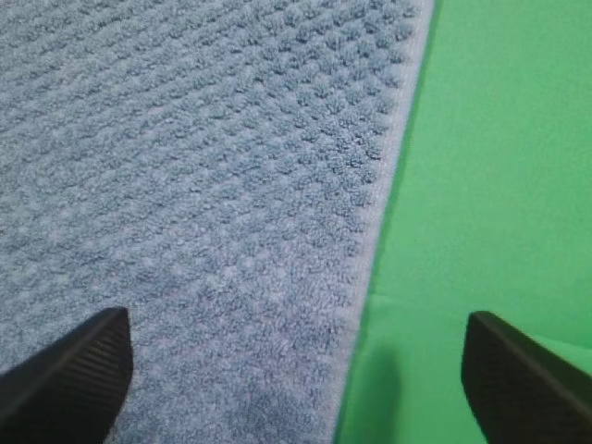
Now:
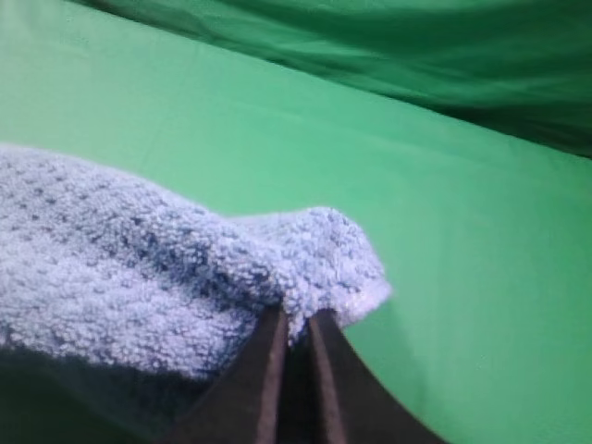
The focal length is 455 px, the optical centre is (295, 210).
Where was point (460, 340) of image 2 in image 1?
out of view
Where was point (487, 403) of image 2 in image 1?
out of view
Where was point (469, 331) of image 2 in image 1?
out of view
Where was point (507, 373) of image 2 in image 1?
out of view
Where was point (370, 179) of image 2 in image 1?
out of view
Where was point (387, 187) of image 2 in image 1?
out of view
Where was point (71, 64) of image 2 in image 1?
out of view
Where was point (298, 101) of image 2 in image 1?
out of view
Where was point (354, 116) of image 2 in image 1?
out of view
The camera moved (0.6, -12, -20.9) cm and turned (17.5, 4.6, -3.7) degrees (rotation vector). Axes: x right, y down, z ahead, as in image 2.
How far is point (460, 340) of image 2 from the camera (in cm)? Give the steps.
Same point in image 1: out of view, so can't triangulate
Depth by eye ≈ 40.2 cm
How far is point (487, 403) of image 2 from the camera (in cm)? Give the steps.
Same point in image 1: out of view, so can't triangulate
Depth by eye ≈ 38.4 cm
